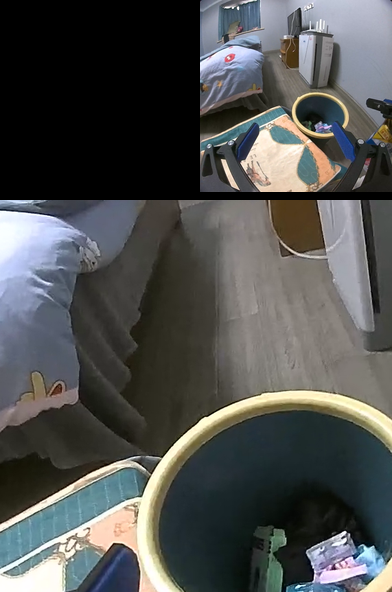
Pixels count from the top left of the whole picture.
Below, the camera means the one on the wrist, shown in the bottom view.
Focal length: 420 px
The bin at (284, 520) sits 511 mm from the camera.
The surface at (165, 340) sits 1186 mm from the camera.
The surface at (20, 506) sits 873 mm from the camera.
